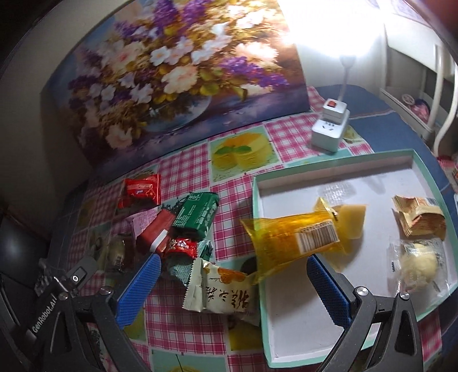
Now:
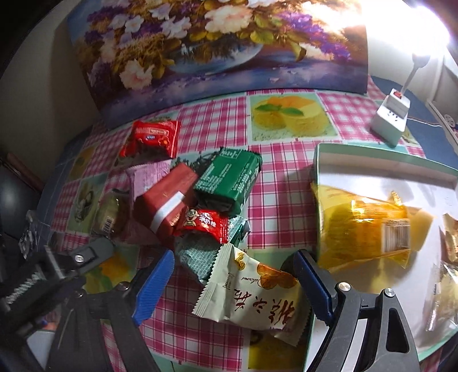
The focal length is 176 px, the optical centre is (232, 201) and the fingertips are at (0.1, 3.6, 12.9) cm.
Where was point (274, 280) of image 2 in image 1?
[230, 276]
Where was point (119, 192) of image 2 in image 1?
[123, 235]
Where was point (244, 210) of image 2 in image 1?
[209, 234]
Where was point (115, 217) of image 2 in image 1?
[123, 254]
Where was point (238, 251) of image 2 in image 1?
[205, 262]
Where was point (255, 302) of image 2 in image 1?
[220, 294]
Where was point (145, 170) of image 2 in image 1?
[140, 217]
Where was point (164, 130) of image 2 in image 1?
[149, 184]
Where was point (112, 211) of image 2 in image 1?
[120, 250]
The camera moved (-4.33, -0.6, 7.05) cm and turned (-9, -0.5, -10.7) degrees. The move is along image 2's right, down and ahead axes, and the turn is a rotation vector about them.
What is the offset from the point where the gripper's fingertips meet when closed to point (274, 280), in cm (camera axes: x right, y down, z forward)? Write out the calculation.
In image 1: (230, 276)
Lens distortion: too large to triangulate
Estimated depth ≈ 11.6 cm
Right of the camera ≈ 3.1 cm
Down from the camera ≈ 5.7 cm
From the fingertips = (right, down, depth) − fingertips = (3.1, 5.7, 11.6) − (0.1, 3.6, 12.9) = (3.0, 2.1, -1.3) cm
Would closing now pinch that exact spot? maybe
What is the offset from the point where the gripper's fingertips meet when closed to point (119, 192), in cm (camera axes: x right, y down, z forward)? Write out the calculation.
In image 1: (123, 235)
Lens distortion: too large to triangulate
Estimated depth ≈ 21.4 cm
Right of the camera ≈ -16.0 cm
Down from the camera ≈ -1.3 cm
From the fingertips = (right, down, depth) − fingertips = (-16.0, -1.3, 21.4) − (0.1, 3.6, 12.9) = (-16.1, -4.9, 8.5) cm
Would closing now pinch that exact spot? no
